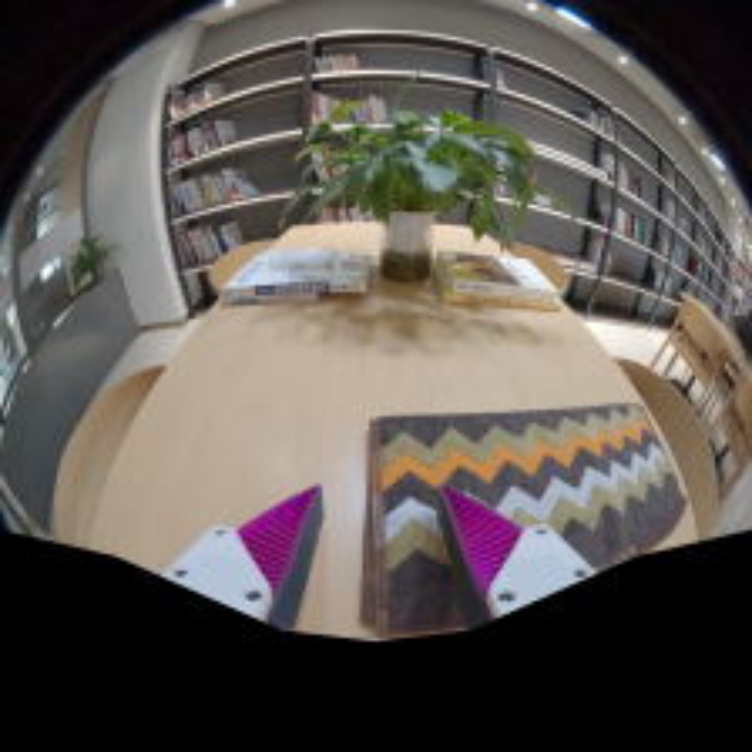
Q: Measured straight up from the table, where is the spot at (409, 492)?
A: 17 mm
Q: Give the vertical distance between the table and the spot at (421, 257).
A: 49 mm
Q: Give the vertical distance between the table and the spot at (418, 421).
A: 16 mm
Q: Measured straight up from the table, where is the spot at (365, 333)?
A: 0 mm
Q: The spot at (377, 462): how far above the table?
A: 16 mm
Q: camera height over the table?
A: 217 mm
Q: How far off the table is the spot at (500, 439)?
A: 16 mm
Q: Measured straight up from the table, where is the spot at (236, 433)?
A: 0 mm
